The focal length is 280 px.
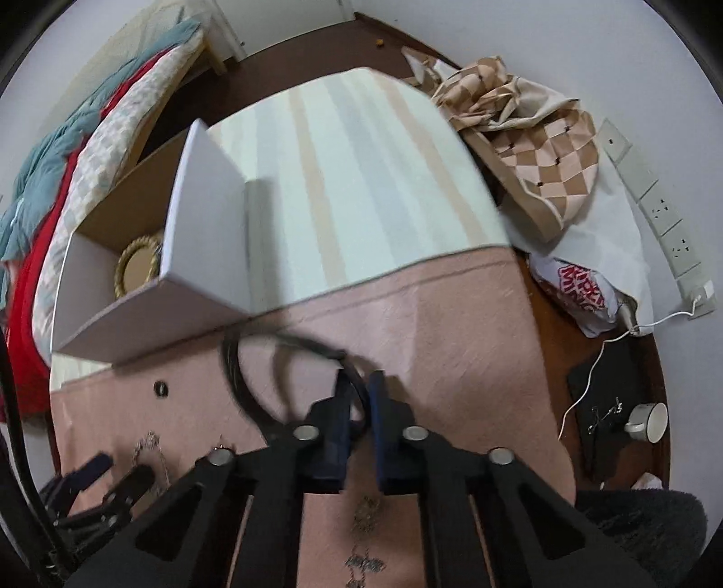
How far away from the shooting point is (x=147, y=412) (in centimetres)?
15.5

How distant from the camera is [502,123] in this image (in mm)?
412

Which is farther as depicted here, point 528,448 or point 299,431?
point 528,448

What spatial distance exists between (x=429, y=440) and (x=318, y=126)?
0.744ft

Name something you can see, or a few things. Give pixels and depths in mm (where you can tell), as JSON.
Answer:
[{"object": "silver chain", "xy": [360, 541]}, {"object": "white plastic bag", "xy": [588, 272], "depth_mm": 350}, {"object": "box", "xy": [181, 272], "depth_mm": 99}, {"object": "striped table cloth", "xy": [362, 181], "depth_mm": 167}, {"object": "cup", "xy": [649, 421]}, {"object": "checked bag", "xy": [529, 149], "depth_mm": 419}]

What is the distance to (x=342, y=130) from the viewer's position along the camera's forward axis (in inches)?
7.25

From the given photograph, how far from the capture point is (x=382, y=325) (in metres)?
0.140

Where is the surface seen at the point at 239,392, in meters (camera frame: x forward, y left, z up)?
(0.136, 0.065, -0.046)

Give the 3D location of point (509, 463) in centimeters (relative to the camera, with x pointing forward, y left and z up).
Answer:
(6.1, -4.2, -4.4)

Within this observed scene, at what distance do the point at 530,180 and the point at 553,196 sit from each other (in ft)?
0.183

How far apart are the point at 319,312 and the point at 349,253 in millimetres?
37

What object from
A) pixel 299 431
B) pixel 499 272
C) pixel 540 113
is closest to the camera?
pixel 299 431

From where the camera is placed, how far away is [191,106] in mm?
1176

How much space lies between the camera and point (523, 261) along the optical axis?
55.1cm

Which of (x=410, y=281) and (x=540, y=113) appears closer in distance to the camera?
(x=410, y=281)

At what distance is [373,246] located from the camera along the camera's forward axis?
0.153 meters

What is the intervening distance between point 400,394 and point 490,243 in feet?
0.316

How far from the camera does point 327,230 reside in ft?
0.532
